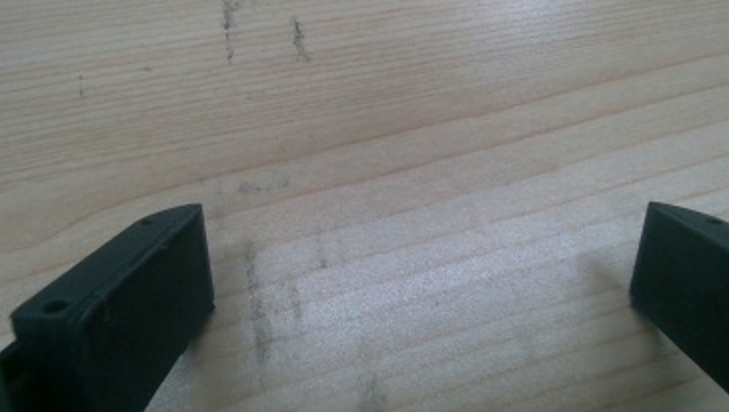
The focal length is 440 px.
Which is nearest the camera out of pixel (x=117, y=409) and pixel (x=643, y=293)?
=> pixel (x=117, y=409)
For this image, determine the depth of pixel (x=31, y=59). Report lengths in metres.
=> 0.131
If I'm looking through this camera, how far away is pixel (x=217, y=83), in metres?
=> 0.125
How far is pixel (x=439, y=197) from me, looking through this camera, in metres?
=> 0.109
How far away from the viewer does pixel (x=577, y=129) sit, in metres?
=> 0.116
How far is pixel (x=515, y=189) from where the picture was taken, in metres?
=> 0.109
